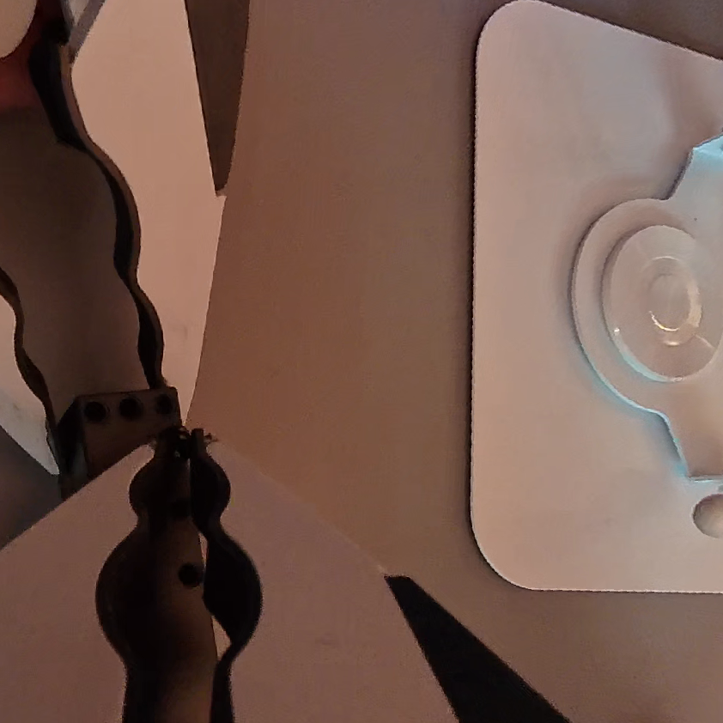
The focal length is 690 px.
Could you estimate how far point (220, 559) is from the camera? About 97mm.
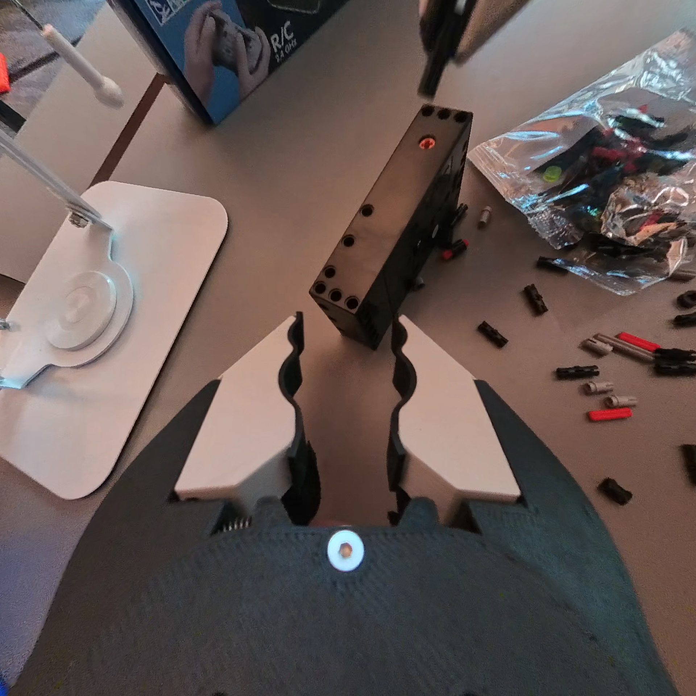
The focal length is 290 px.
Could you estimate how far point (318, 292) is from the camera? About 125mm.
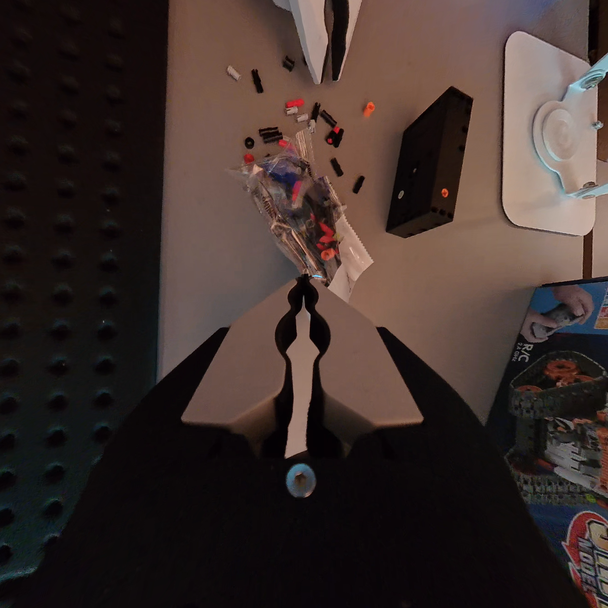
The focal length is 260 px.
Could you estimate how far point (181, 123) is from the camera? About 194mm.
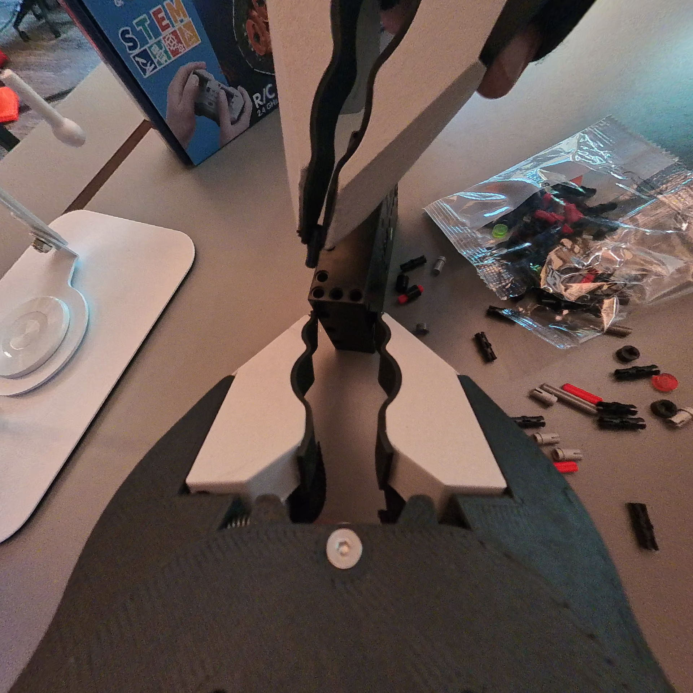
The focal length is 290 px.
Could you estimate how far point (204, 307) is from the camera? About 201mm.
